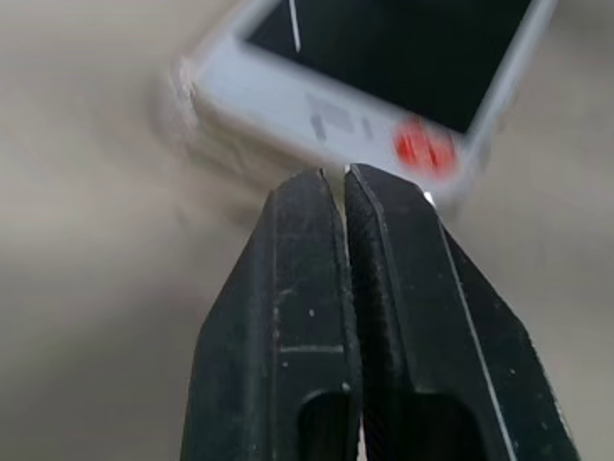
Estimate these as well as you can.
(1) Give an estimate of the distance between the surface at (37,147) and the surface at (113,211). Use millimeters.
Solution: I'd say 18 mm.
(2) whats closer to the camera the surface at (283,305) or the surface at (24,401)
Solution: I'd say the surface at (283,305).
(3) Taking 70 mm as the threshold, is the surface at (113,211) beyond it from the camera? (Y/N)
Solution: Y
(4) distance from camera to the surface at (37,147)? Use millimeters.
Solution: Approximately 111 mm.
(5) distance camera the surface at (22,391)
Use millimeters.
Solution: 90 mm or so.
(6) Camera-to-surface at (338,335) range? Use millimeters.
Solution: 63 mm, roughly.
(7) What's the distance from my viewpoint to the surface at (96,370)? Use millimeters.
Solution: About 94 mm.
